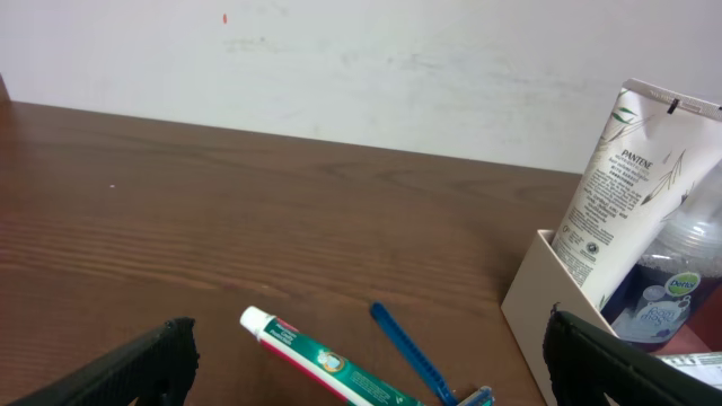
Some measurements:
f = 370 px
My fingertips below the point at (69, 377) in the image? nope
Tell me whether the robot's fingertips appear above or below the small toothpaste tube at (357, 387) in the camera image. above
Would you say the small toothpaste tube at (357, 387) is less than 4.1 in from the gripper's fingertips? nope
